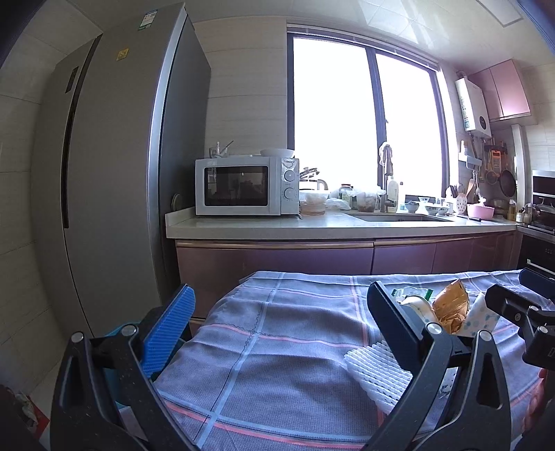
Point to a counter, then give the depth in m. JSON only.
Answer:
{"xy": [330, 226], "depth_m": 0.738}

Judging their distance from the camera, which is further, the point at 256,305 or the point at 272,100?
the point at 272,100

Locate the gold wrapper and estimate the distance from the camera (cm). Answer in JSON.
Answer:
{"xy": [451, 309], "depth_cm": 21.7}

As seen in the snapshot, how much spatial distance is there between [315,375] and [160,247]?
0.649m

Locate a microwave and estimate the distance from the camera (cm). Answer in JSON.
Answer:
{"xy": [243, 186], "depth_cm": 87.8}

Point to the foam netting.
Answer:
[378,378]

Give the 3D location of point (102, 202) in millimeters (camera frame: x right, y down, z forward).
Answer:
(-621, -77, 555)

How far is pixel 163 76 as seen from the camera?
1.750ft

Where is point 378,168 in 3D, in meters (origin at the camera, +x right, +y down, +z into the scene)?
(0.704, -0.397, 1.372)

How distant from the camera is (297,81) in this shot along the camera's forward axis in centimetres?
125.2

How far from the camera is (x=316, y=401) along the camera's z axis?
6.45 inches

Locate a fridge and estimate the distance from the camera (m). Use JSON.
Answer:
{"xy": [114, 173], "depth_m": 0.545}

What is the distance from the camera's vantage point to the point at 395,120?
53.14 inches

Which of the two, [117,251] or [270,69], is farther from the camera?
[270,69]

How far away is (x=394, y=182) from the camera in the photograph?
1213 millimetres

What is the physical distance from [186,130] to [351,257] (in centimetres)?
89.4

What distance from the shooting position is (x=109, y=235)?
1.884 feet

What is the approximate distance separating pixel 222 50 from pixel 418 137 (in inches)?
64.48

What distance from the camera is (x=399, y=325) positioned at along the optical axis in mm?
72

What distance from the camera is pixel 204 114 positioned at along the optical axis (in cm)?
109.8

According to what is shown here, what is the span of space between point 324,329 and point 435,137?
1.933 m

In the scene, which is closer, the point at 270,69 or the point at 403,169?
the point at 270,69
